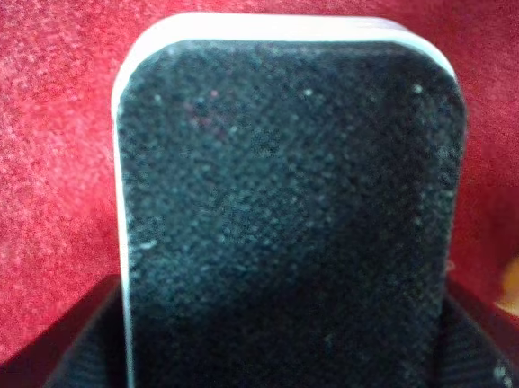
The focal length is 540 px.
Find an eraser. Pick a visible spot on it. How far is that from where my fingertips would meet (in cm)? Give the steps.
Where the fingertips would meet: at (270, 308), depth ≈ 12.4 cm
Eraser: at (286, 198), depth ≈ 8.4 cm
Ahead = object depth − fingertip depth = 8.4 − 12.4 = -4.0 cm
Right of the fingertips ≈ 0.1 cm
Down from the fingertips ≈ -2.7 cm
Straight-line distance = √(ahead² + right² + down²) = √((-4.0)² + 0.1² + (-2.7)²) = 4.8 cm
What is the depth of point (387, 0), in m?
0.161
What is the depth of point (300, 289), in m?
0.088
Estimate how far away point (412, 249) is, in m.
0.088
